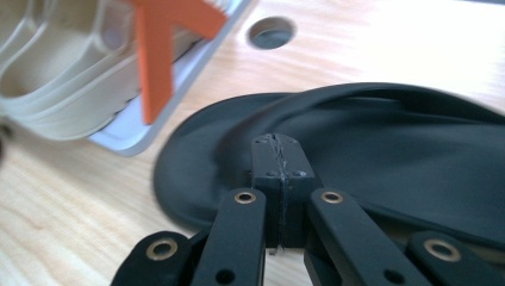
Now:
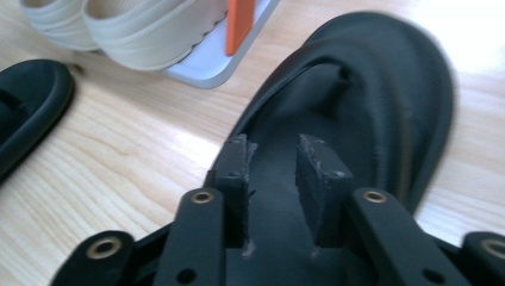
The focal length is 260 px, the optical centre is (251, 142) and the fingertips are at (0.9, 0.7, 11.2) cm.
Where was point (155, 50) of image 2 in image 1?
[72, 122]
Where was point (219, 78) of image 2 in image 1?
[137, 147]
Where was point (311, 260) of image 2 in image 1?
out of view
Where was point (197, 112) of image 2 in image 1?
[115, 182]
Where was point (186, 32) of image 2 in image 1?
[105, 103]
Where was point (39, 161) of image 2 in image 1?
out of view
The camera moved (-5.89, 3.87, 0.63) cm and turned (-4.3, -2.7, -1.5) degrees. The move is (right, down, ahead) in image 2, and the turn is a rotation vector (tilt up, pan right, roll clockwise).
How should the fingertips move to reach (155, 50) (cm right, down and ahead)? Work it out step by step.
Match in image 1: (72, 122)
Lens distortion: small
With the camera's turn undone = (72, 122) rotated by (4.3, 2.7, 1.5) degrees = (89, 99)
Disparity in x = 89 − 155 = -66 px
Pixels from centre = 89 − 251 = -162 px
Depth = (focal length × move right − pixels from centre × move ahead) ÷ disparity = (260 × (-5.89) − (-162) × 0.63) ÷ (-66) = (-1531.4 − (-102.06)) ÷ (-66) = -1429.34 ÷ (-66) = 21.7 cm
Right of the camera = (x − centre x) × depth ÷ focal length = (155 − 251) × 21.7 ÷ 260 = -8.0 cm
Down from the camera = (y − centre y) × depth ÷ focal length = (50 − 142) × 21.7 ÷ 260 = -7.7 cm
From the fingertips = (right, down, depth) − fingertips = (-8.0, -7.7, 21.7) − (0.9, 0.7, 11.2) = (-8.9, -8.4, 10.5) cm
Between the fingers? no
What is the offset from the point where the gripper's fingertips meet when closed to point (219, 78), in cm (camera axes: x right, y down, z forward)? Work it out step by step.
Match in image 1: (137, 147)
Lens distortion: small
With the camera's turn undone = (137, 147) rotated by (4.3, 2.7, 1.5) degrees = (151, 125)
Disparity in x = 151 − 219 = -68 px
Pixels from centre = 151 − 251 = -100 px
Depth = (focal length × move right − pixels from centre × move ahead) ÷ disparity = (260 × (-5.89) − (-100) × 0.63) ÷ (-68) = (-1531.4 − (-63)) ÷ (-68) = -1468.4 ÷ (-68) = 21.6 cm
Right of the camera = (x − centre x) × depth ÷ focal length = (219 − 251) × 21.6 ÷ 260 = -2.7 cm
Down from the camera = (y − centre y) × depth ÷ focal length = (78 − 142) × 21.6 ÷ 260 = -5.3 cm
From the fingertips = (right, down, depth) − fingertips = (-2.7, -5.3, 21.6) − (0.9, 0.7, 11.2) = (-3.6, -6.0, 10.4) cm
Between the fingers? no
